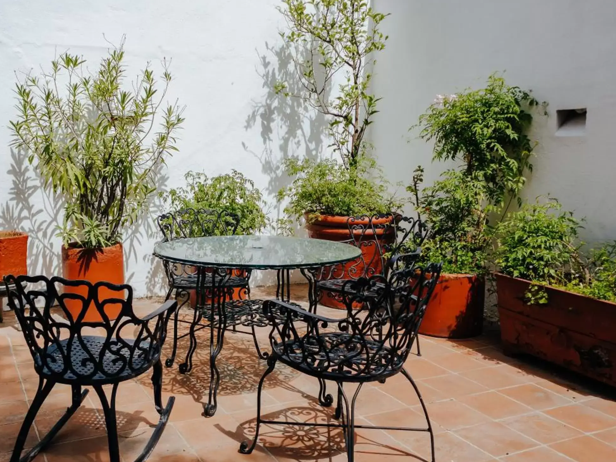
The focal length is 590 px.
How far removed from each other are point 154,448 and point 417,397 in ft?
5.11

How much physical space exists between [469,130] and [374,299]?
1821 millimetres

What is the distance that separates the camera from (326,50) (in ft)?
19.6

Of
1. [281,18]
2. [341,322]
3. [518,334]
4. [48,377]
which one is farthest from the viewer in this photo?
[281,18]

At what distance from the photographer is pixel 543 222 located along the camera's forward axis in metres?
4.16

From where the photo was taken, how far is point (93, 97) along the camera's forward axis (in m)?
4.83

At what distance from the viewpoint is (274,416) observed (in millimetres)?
3147

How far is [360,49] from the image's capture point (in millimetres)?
6263

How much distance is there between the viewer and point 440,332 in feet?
15.2

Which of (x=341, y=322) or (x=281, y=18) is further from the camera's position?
(x=281, y=18)

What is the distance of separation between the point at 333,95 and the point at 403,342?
4.04 meters

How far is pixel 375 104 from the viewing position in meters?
6.26

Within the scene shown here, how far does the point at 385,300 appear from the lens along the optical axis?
2.51 m

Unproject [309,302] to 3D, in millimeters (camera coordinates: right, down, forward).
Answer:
(8, 467, 3892)

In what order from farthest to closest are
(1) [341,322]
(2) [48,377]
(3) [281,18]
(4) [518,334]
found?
(3) [281,18] > (4) [518,334] > (1) [341,322] > (2) [48,377]

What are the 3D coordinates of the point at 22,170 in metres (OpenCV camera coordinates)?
(-2.44, -0.52, 4.82)

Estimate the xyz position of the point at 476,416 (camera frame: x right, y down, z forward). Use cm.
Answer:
(89, 99, 327)

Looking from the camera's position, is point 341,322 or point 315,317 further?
point 341,322

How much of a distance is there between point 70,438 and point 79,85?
3.21 metres

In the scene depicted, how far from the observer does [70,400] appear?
10.6ft

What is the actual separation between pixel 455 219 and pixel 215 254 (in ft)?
7.74

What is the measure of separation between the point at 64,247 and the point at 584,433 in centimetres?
376

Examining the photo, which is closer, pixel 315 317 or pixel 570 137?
pixel 315 317
